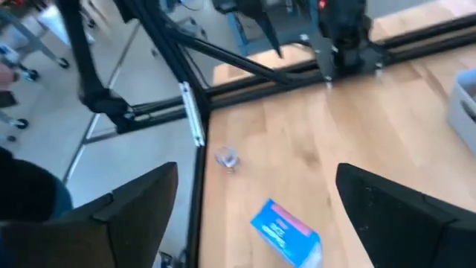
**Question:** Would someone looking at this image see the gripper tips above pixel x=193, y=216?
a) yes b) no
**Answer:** a

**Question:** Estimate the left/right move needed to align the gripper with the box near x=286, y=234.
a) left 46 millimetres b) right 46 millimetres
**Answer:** b

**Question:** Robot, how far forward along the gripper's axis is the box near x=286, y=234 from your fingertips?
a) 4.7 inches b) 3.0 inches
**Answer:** a

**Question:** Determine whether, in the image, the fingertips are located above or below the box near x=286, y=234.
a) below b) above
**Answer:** b

